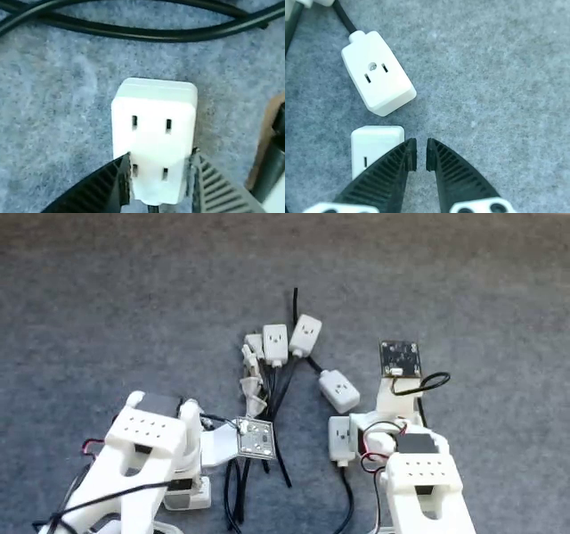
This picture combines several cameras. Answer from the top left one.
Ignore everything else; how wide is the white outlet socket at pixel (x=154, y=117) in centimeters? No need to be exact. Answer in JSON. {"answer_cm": 3}
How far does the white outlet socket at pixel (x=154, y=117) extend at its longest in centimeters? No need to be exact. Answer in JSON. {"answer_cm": 6}
